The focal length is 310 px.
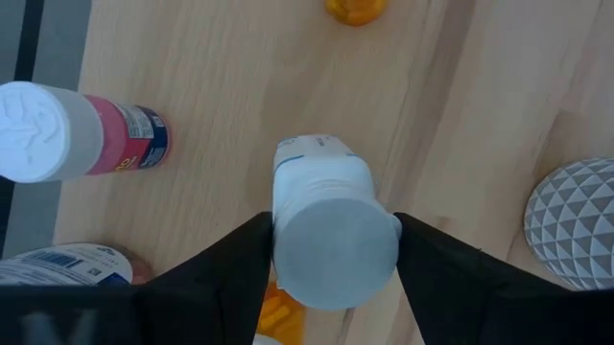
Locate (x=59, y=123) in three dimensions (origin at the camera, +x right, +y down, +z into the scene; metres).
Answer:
(-0.093, -0.019, 0.114)

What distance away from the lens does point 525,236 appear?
1.070ft

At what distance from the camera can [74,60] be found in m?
1.193

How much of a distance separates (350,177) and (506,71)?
29.7cm

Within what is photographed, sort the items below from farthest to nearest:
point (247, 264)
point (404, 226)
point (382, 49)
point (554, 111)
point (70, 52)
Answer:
1. point (70, 52)
2. point (554, 111)
3. point (382, 49)
4. point (404, 226)
5. point (247, 264)

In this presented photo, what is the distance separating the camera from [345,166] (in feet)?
0.361

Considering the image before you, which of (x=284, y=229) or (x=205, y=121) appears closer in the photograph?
(x=284, y=229)

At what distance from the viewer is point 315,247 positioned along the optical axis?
9.2 cm

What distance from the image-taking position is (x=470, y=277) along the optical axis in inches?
2.54

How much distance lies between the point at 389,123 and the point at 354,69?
3.7 cm

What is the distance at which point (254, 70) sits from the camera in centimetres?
18.1

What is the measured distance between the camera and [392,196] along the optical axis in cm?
33.1

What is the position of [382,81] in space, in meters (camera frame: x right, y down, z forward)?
(0.042, -0.054, 0.178)

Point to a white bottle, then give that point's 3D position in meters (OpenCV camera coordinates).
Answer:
(331, 225), at (0.006, 0.015, 0.090)

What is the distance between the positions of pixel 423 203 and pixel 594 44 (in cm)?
22.8

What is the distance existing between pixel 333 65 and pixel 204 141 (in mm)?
88

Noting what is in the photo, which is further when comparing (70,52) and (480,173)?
(70,52)

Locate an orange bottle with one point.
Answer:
[357,11]

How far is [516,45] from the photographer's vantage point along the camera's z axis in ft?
1.014

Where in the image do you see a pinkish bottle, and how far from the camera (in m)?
[82, 135], 0.119 m
